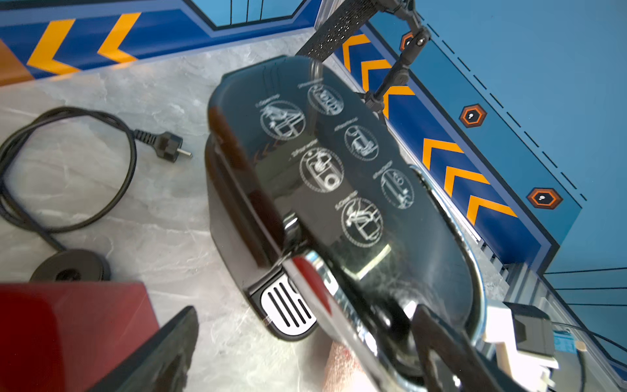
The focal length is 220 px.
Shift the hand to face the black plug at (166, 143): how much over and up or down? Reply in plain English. Shift 193 mm left and 7 mm up.
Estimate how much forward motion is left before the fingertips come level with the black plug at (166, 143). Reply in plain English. 238 mm.
